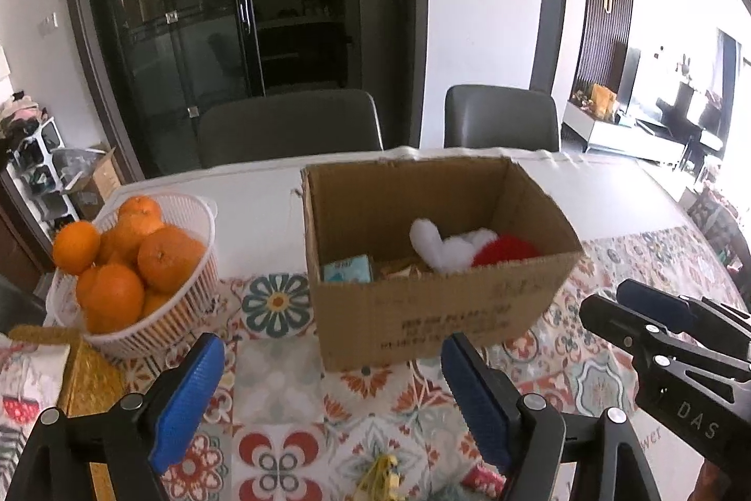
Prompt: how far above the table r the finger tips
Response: 0.197 meters

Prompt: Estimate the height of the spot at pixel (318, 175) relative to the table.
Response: 0.142 meters

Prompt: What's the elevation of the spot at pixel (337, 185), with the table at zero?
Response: 0.129 meters

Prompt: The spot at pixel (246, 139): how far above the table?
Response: 0.040 meters

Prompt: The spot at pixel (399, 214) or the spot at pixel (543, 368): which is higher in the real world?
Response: The spot at pixel (399, 214)

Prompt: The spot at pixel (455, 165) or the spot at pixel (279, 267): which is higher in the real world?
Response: The spot at pixel (455, 165)

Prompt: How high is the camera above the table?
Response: 0.316 meters

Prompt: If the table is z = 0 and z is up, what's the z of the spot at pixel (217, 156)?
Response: 0.018 meters

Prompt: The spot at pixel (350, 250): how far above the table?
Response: 0.032 meters

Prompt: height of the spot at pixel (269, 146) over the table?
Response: 0.021 meters

